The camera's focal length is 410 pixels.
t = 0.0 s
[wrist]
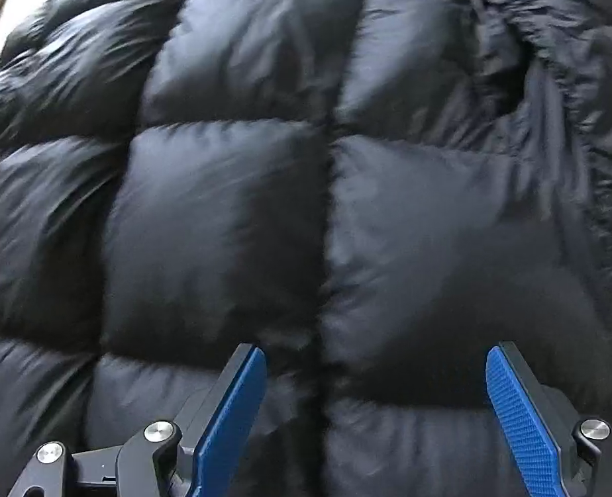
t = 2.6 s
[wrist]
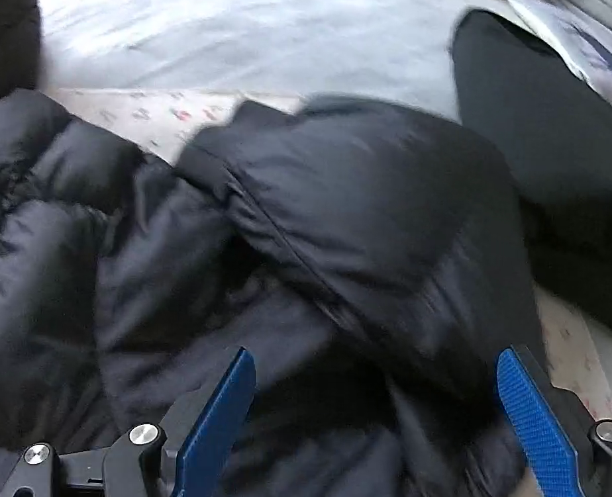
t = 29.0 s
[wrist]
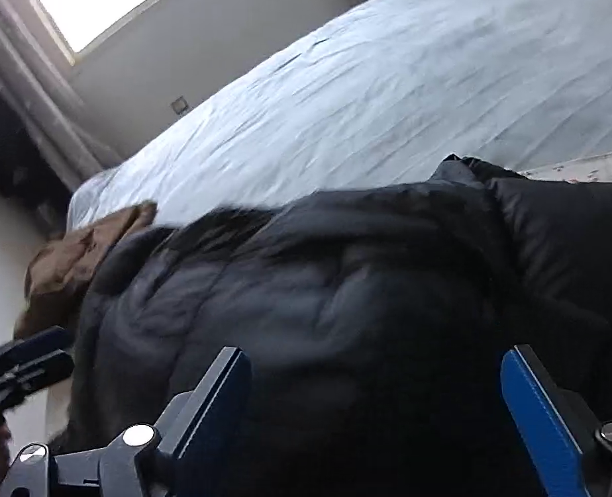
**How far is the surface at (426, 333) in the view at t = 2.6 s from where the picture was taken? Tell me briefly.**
Around 17.4 cm.

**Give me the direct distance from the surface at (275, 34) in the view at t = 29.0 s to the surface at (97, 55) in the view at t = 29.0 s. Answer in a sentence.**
My estimate is 103.7 cm.

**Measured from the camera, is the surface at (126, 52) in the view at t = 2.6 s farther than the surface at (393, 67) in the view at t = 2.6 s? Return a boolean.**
false

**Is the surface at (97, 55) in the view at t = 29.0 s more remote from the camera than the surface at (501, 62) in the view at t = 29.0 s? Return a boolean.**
true

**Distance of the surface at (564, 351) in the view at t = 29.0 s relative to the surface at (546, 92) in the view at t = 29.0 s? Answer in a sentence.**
It comes to 48.0 cm.

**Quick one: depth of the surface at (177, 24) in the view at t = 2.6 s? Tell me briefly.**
Somewhere near 36.1 cm.

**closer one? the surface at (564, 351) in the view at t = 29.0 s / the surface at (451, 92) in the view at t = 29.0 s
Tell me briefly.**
The surface at (564, 351) in the view at t = 29.0 s.

